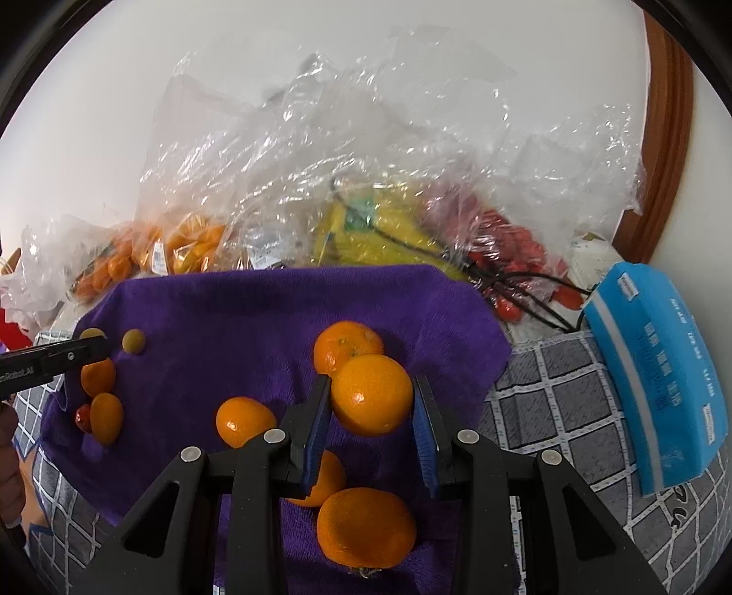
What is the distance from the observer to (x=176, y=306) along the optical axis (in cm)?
21.6

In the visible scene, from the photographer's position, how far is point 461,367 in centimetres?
14.6

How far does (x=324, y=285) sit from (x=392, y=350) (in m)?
0.066

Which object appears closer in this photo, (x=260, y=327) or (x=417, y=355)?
(x=417, y=355)

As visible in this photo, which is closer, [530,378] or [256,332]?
[530,378]

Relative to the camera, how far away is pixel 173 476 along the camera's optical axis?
53mm

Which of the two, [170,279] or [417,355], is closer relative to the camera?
[417,355]

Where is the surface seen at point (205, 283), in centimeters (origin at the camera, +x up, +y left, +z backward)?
(2.4, 14.0, -20.9)

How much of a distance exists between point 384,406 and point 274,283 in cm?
14.0

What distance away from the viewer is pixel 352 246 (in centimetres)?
21.9

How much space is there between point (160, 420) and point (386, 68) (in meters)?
0.372

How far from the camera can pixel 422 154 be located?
18.9 cm

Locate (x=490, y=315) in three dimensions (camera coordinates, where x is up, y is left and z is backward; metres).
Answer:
(-0.003, -0.076, -0.170)

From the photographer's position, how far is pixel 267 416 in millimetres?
138

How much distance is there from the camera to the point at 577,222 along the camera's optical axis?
247mm

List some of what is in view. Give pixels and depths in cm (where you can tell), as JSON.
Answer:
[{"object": "black cable", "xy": [517, 293]}, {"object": "tangerine", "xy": [372, 394], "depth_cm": 10.0}, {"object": "blue tissue pack", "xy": [659, 389]}, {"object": "grey checked cloth", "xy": [549, 403], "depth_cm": 14.7}, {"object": "towel", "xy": [229, 311], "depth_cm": 21.4}]

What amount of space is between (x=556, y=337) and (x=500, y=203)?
0.433 ft

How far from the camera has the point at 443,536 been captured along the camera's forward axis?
0.282ft
